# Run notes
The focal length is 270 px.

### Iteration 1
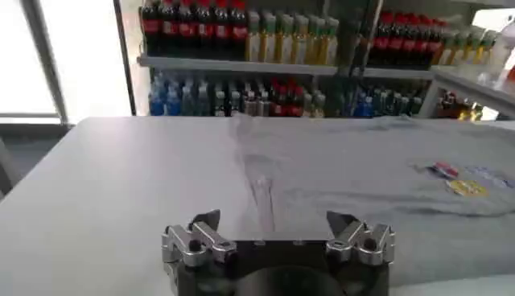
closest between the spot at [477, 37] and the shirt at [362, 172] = The shirt at [362, 172].

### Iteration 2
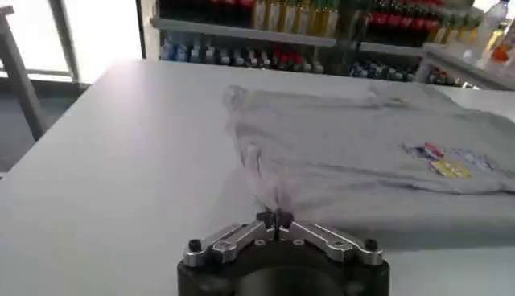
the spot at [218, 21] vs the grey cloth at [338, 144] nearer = The grey cloth at [338, 144].
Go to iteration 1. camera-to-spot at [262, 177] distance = 35.4 centimeters.
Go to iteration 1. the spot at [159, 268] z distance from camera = 22.8 centimeters.

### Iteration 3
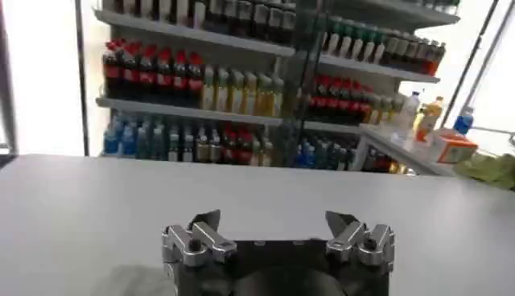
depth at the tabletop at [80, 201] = 42.1 centimeters.
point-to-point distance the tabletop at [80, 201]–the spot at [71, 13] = 166.6 centimeters.
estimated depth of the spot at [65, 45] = 160.8 centimeters.

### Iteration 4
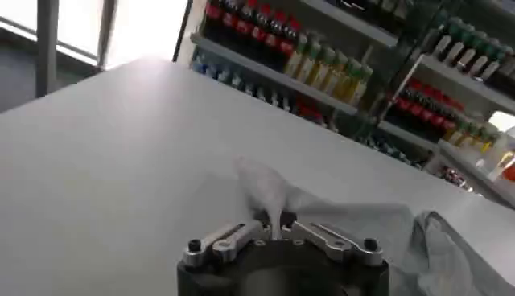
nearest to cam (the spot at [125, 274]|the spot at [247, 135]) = The spot at [125, 274].
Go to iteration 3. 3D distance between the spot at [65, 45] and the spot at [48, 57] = 13.4 centimeters.
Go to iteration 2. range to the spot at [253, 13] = 122.9 centimeters.
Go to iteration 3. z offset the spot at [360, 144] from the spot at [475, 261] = 96.1 centimeters.
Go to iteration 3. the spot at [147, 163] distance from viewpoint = 57.6 centimeters.
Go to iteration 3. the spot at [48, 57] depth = 161.0 centimeters.
